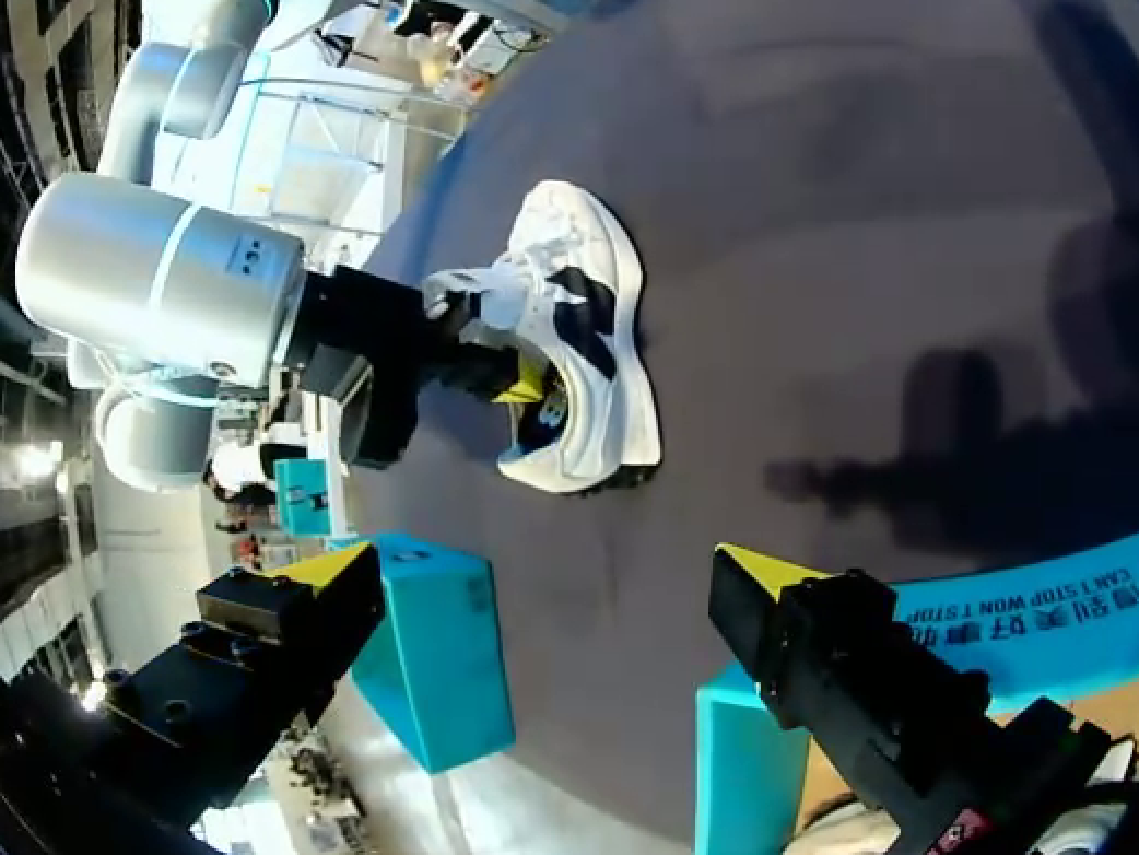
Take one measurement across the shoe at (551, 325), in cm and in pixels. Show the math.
True span ≈ 21.7 cm
Edges: (509, 234), (620, 476)
Span in pixels = √((620 − 509)² + (476 − 234)²) = 266 px
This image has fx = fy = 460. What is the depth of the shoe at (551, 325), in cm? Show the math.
Depth = focal length × true span ÷ span in pixels = 460 × 21.7 ÷ 266 = 37.5 cm
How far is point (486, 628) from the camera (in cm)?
53.3
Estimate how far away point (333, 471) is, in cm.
151.9
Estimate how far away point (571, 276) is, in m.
0.369
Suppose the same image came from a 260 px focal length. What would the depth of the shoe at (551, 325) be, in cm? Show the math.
Depth = focal length × true span ÷ span in pixels = 260 × 21.7 ÷ 266 = 21.2 cm
